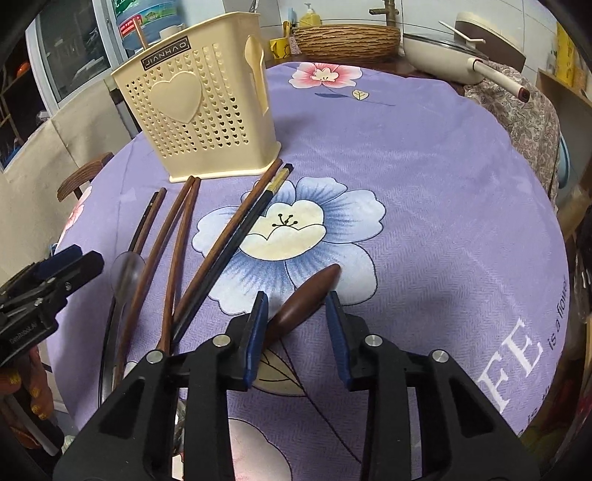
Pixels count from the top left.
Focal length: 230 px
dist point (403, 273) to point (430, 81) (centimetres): 42
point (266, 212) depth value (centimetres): 18
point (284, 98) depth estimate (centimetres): 35
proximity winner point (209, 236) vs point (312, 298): point (312, 298)
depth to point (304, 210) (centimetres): 18
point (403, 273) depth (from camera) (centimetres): 13
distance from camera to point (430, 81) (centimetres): 30
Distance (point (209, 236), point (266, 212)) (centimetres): 5
